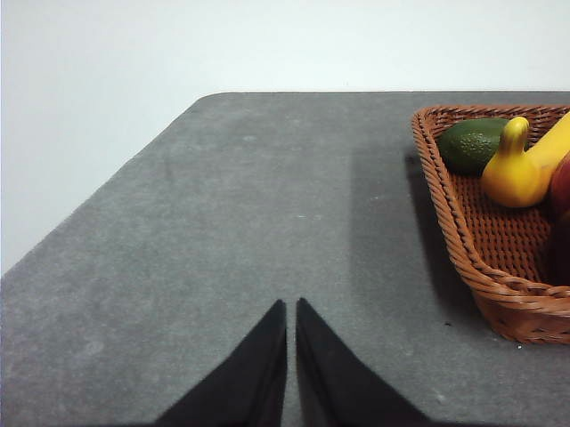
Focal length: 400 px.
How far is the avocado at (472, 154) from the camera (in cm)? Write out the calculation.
Physical span ≈ 5.5 cm
Edges: (472, 119), (472, 175)
Span in pixels = 175 − 119 = 56 px
Depth = focal length × physical span ÷ span in pixels = 400 × 5.5 ÷ 56 = 39.3 cm
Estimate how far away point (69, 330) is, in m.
0.274
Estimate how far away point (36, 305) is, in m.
0.295
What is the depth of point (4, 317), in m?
0.287
